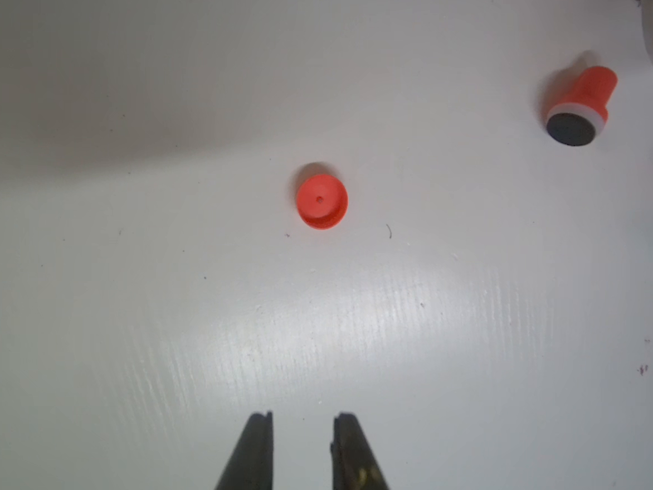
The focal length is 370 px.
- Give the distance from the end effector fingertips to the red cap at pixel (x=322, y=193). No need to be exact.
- 12 cm
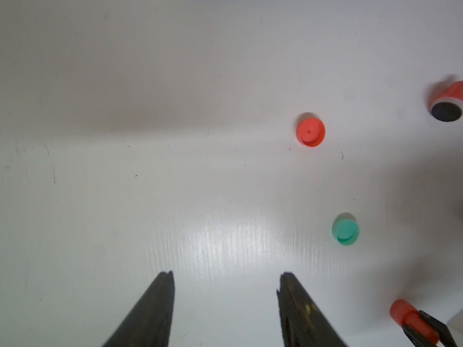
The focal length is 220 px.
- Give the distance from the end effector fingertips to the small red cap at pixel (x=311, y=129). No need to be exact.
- 16 cm
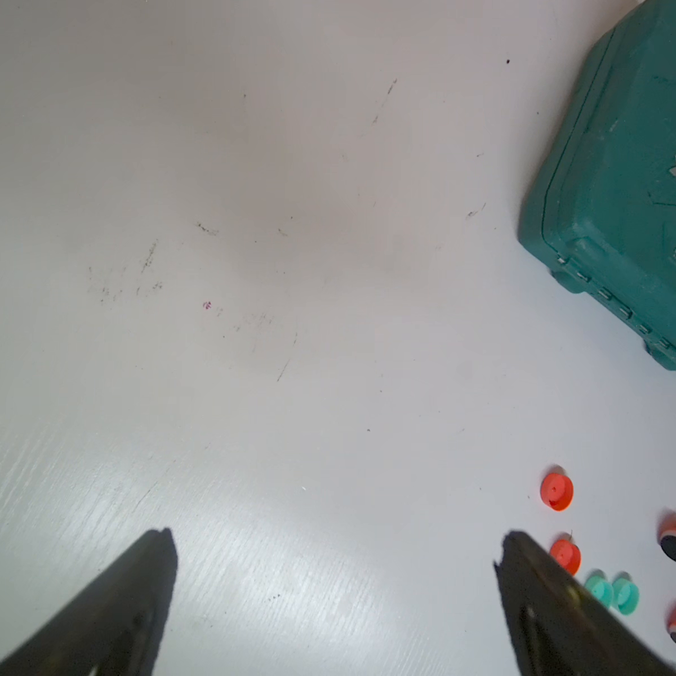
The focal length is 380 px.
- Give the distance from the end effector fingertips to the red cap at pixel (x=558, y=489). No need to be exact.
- 28 cm
